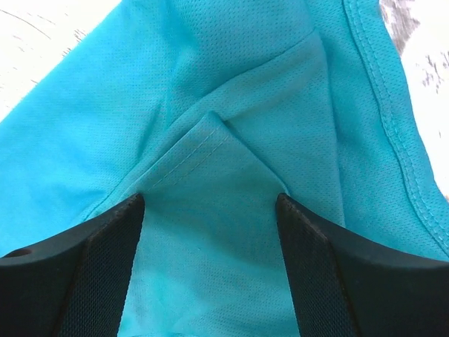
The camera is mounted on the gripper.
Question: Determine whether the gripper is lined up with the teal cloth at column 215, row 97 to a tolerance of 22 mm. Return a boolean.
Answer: false

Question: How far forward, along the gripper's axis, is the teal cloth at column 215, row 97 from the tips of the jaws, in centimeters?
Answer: about 2.4 cm

